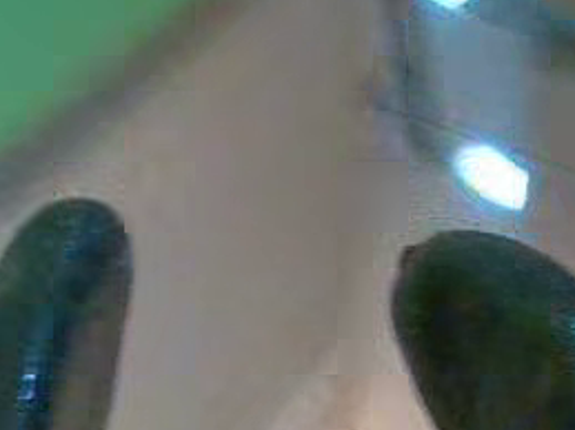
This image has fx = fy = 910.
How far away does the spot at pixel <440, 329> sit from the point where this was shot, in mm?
97
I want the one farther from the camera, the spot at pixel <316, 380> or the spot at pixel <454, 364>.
spot at pixel <316, 380>
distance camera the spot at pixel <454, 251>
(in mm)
97
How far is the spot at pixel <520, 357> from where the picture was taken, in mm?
79
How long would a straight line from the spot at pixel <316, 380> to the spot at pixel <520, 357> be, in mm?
855
